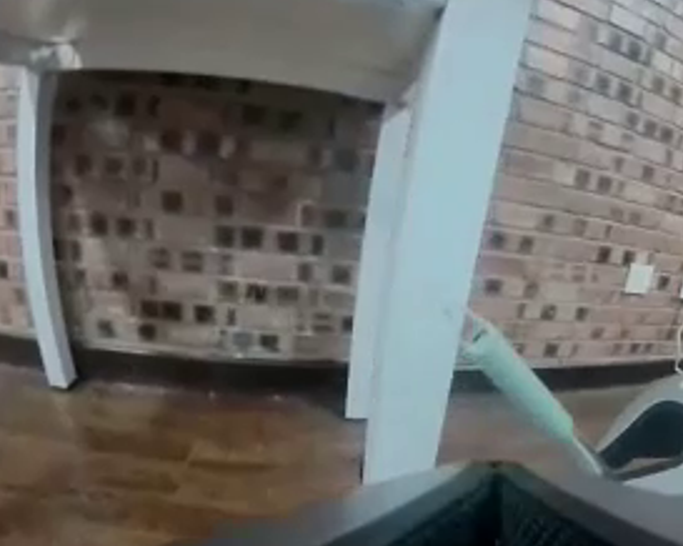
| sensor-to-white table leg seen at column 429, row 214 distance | 0.23 metres |
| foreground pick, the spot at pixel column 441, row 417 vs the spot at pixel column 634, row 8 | The spot at pixel column 441, row 417 |
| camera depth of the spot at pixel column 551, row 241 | 0.83 metres |
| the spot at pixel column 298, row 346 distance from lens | 0.92 metres |
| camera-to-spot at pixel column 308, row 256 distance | 0.86 metres |
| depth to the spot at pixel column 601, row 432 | 0.77 metres |
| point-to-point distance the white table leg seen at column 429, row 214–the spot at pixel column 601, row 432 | 0.93 metres |
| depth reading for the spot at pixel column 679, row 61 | 0.66 metres |
